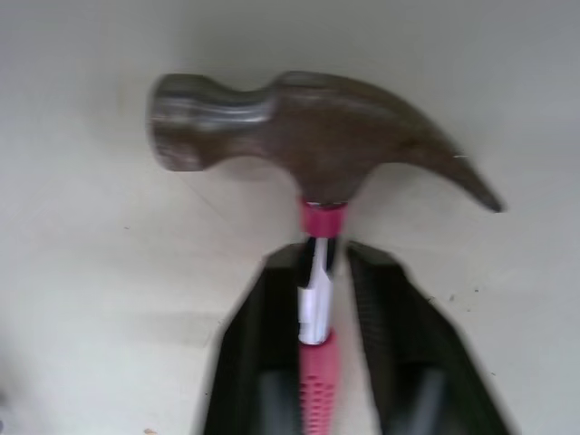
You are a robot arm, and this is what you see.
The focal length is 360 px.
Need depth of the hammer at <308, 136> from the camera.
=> approx. 2.8 inches
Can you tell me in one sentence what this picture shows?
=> A claw hammer with a pink handle lies on a pale surface, with the dark, blurry fingers of a gripper around its handle.
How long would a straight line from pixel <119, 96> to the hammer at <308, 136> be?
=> approx. 1.8 inches
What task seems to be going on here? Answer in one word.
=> Grasping
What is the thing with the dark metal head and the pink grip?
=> It is a claw hammer.
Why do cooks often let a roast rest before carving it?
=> Resting helps the meat hold on to its juices when it is cut.
